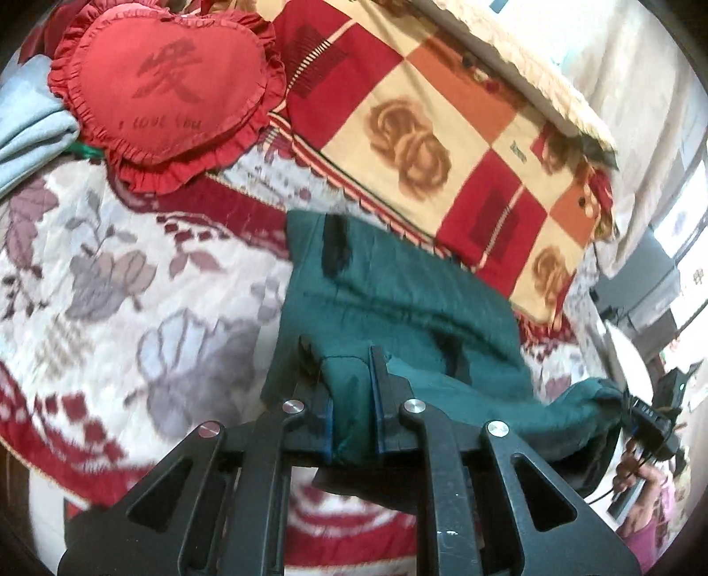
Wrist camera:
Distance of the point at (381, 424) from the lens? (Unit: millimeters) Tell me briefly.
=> Roughly 76 mm.
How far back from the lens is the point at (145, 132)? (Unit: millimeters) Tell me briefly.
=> Maybe 262 mm.
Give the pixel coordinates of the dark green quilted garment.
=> (398, 297)
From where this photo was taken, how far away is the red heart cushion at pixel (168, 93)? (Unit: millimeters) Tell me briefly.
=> Looks like 256 mm.
